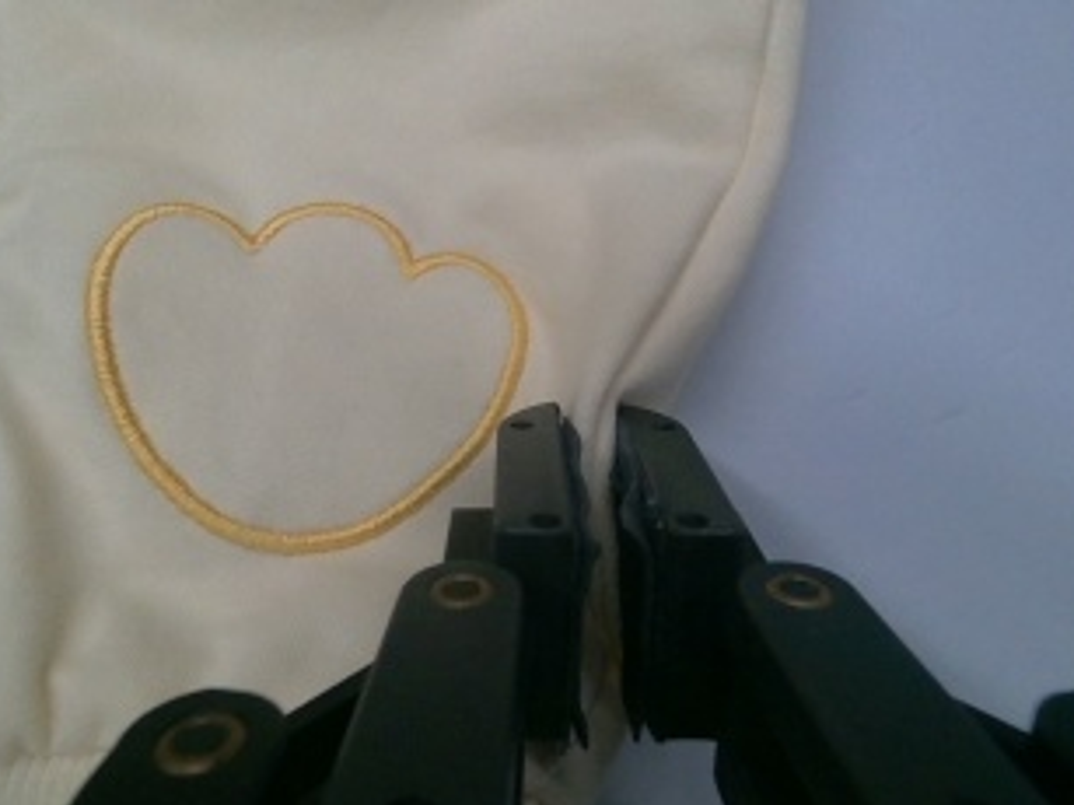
Set the gripper width for the yellow embroidered heart: how wide is it?
A) 11 cm
B) 20 cm
C) 5 cm
D) 3 cm
Answer:
C)
What's the straight distance from the yellow embroidered heart at pixel [243, 530] over to the garment at pixel [292, 232]?
A) 30 cm
B) 16 cm
C) 4 cm
D) 8 cm
Answer:
C)
Say the depth of the garment at pixel [292, 232].
A) 7 cm
B) 11 cm
Answer:
B)
